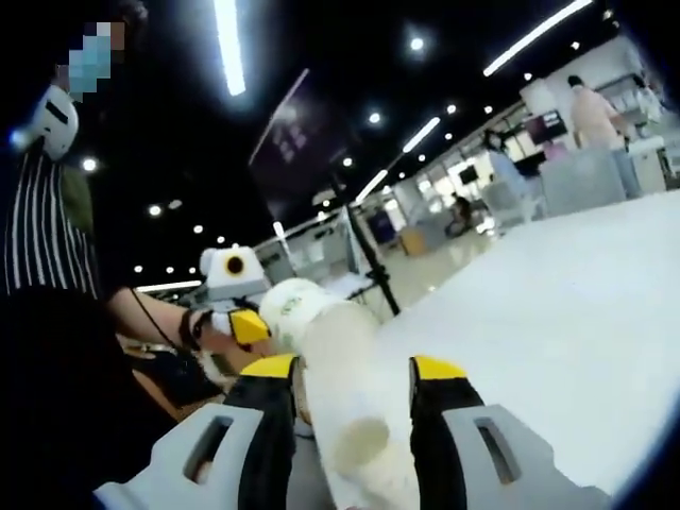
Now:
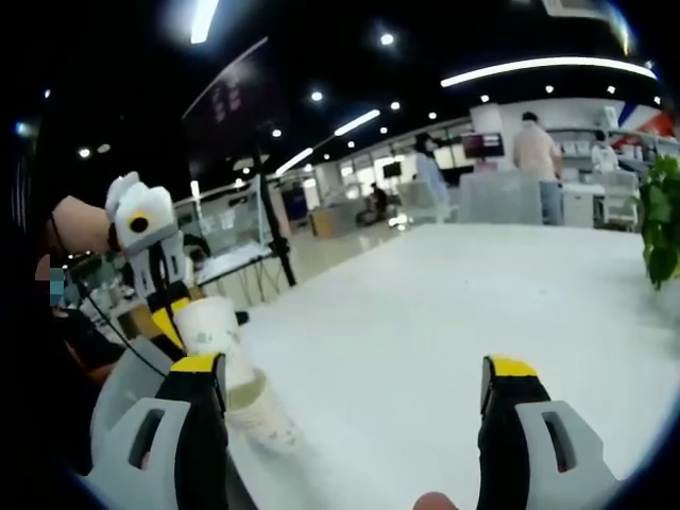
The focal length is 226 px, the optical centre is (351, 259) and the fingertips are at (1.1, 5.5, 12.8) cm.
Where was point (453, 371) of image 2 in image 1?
[576, 387]
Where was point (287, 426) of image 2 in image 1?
[405, 471]
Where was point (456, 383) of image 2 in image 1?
[580, 399]
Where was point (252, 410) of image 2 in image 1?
[371, 464]
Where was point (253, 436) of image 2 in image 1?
[367, 483]
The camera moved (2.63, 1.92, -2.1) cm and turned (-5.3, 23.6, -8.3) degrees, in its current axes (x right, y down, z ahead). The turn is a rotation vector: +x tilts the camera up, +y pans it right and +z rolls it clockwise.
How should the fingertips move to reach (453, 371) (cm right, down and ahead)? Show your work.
Same point in image 1: (576, 387)
Lens distortion: too large to triangulate
Depth by eye ≈ 27.3 cm
Right of the camera ≈ 14.6 cm
Down from the camera ≈ 16.2 cm
Offset = (right, down, depth) - fingertips = (14.6, 16.2, 27.3) - (1.1, 5.5, 12.8) = (13.5, 10.7, 14.5) cm
Would the fingertips close on that exact spot? no
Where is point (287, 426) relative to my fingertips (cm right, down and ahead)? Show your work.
Same point in image 1: (405, 471)
Lens distortion: too large to triangulate
Depth by eye ≈ 19.9 cm
Right of the camera ≈ -7.4 cm
Down from the camera ≈ 19.2 cm
Offset = (right, down, depth) - fingertips = (-7.4, 19.2, 19.9) - (1.1, 5.5, 12.8) = (-8.5, 13.7, 7.1) cm
Would the fingertips close on that exact spot? no
